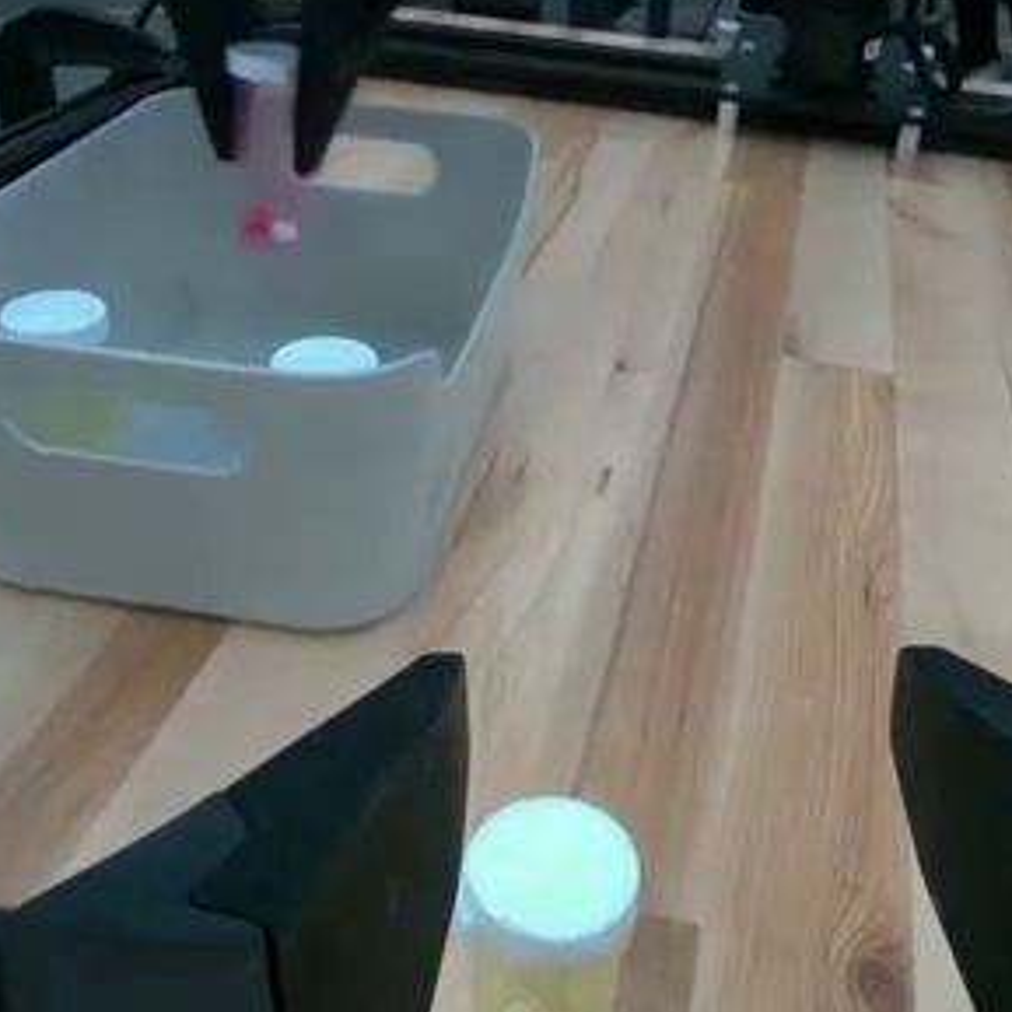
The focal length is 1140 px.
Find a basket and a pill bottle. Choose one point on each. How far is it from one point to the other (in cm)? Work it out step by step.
Basket: at (180, 477), depth ≈ 27.1 cm
Pill bottle: at (555, 873), depth ≈ 18.1 cm
Gap across the image ≈ 11.3 cm
Depth gap = 27.1 - 18.1 = 9.0 cm
Straight-line distance = √(gap across the image² + depth gap²) = √(11.3² + 9.0²) = 14.4 cm
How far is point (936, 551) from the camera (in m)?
0.358
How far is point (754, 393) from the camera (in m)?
0.428
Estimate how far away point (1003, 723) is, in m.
0.086
